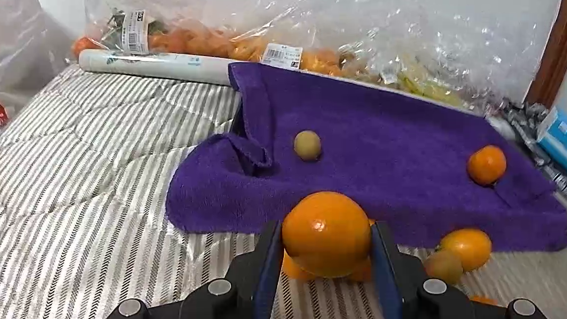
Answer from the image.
Query: Would the big orange located at (486,166) need a longer hook than the large orange located at (326,231) to pull it in to the camera?
1) yes
2) no
Result: 1
Query: Suppose the picture is spun 180°: on which side of the small brown-yellow round fruit located at (307,146) does the big orange located at (486,166) land, left or right?
1) left
2) right
Result: 1
Query: Is a leftward move in the image the correct choice for getting from the large orange located at (326,231) to the big orange located at (486,166)?
1) no
2) yes
Result: 1
